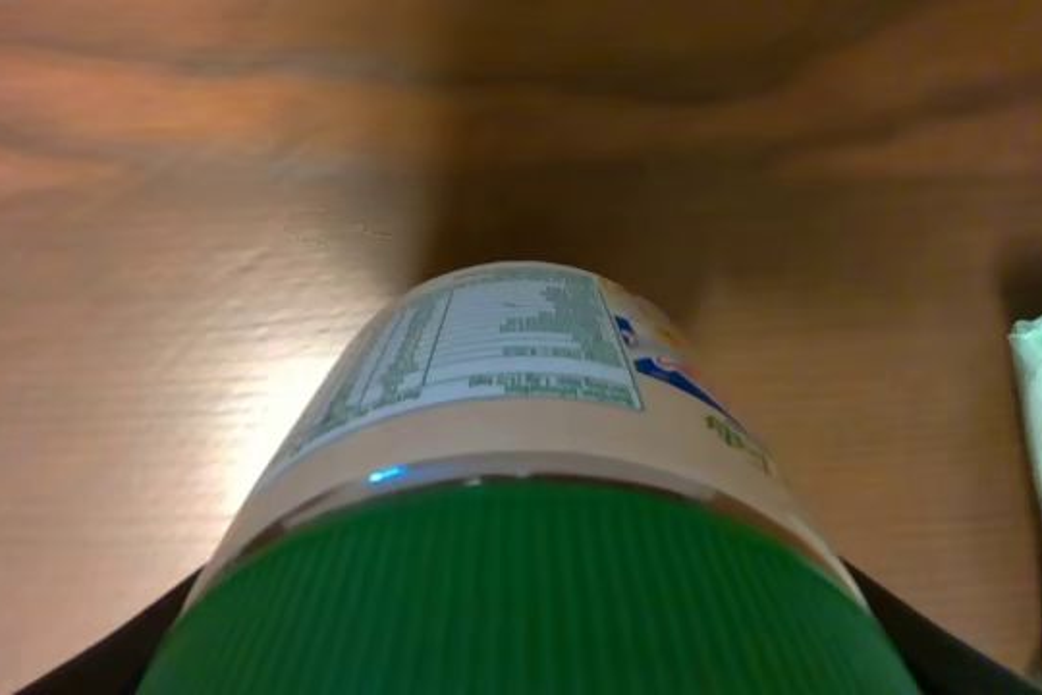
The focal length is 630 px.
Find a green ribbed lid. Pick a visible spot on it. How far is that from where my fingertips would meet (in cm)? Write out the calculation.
Where the fingertips would meet: at (508, 574), depth ≈ 9.5 cm
Green ribbed lid: at (504, 587), depth ≈ 4.6 cm
Ahead = object depth − fingertip depth = 4.6 − 9.5 = -4.9 cm
Right of the fingertips ≈ 0.0 cm
Down from the fingertips ≈ -1.7 cm
Total distance = √(ahead² + right² + down²) = √((-4.9)² + 0.0² + (-1.7)²) = 5.2 cm
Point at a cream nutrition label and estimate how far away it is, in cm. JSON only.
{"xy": [508, 334], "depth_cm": 7.7}
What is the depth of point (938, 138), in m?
0.134
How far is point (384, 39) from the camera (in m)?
0.123
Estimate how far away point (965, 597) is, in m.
0.169
